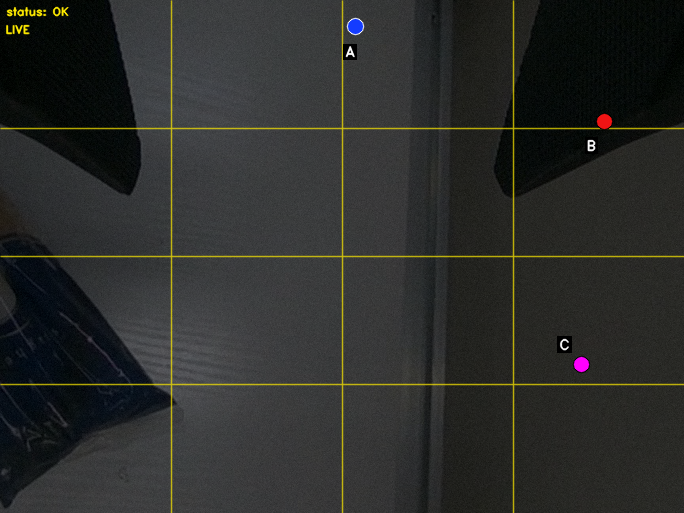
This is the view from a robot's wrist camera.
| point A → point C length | 24.4 cm. |
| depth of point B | 10.2 cm. |
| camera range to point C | 34.9 cm. |
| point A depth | 39.6 cm. |
